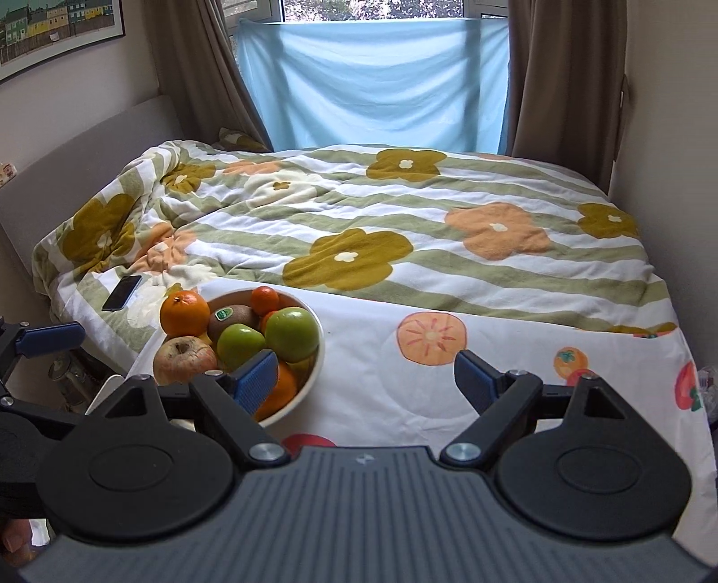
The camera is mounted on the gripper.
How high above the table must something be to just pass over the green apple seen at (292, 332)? ~0.065 metres.
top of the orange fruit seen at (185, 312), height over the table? ~0.079 metres.
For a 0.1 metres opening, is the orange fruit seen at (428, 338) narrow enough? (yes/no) Yes.
